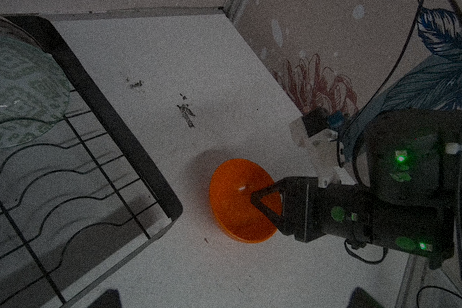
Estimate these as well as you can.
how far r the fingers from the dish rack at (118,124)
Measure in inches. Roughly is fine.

10 inches.

